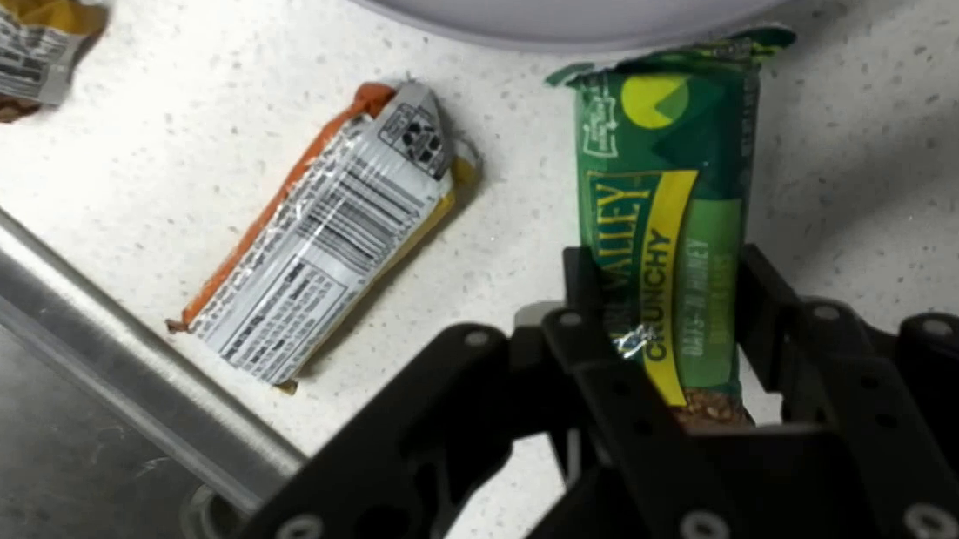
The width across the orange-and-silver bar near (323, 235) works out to 1.5 inches.
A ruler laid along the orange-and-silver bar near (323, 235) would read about 4.2 inches.
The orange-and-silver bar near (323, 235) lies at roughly 7.4 inches from the camera.
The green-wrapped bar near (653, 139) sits 5.5 inches from the camera.
